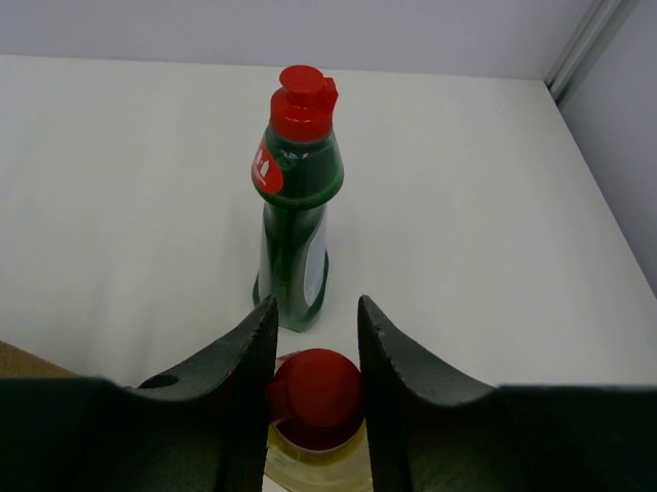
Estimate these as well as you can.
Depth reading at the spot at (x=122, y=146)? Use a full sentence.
The spot at (x=122, y=146) appears at a camera distance of 16.6 inches.
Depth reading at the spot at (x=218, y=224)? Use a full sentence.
The spot at (x=218, y=224) appears at a camera distance of 14.9 inches.
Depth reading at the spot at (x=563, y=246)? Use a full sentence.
The spot at (x=563, y=246) appears at a camera distance of 15.7 inches.
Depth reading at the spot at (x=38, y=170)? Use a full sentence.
The spot at (x=38, y=170) appears at a camera distance of 15.6 inches.
